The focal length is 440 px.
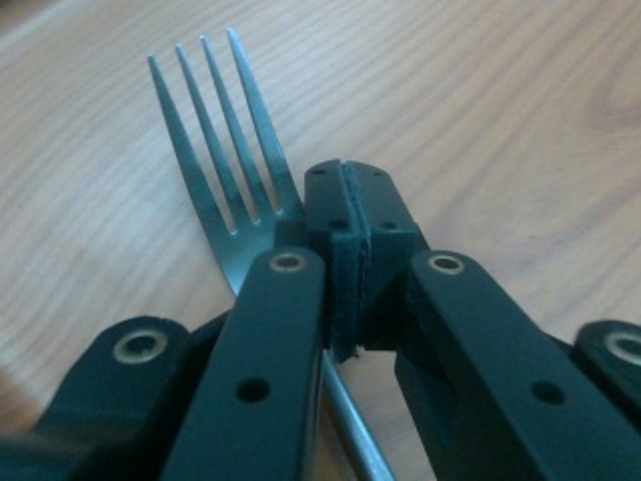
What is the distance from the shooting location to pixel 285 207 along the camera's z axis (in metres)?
0.10

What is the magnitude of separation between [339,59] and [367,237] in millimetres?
58

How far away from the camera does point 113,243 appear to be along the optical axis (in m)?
0.10

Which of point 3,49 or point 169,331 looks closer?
point 169,331

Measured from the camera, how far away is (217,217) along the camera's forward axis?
102mm

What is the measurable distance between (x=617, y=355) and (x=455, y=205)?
61mm

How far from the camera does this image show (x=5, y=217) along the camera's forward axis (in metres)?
0.09

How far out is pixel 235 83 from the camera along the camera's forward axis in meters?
0.11

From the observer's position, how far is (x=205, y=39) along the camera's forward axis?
105 millimetres

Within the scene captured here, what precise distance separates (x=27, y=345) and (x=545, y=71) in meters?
0.15

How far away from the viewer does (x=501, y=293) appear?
0.07 metres

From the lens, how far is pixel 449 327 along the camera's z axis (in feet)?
0.21

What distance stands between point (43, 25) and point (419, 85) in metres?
0.09

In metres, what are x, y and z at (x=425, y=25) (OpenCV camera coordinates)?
(0.029, -0.059, 0.120)

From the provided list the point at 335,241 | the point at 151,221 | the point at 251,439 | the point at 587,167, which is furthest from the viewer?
the point at 587,167

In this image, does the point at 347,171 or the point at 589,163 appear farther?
the point at 589,163

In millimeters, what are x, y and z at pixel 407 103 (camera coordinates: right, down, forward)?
(23, -37, 117)
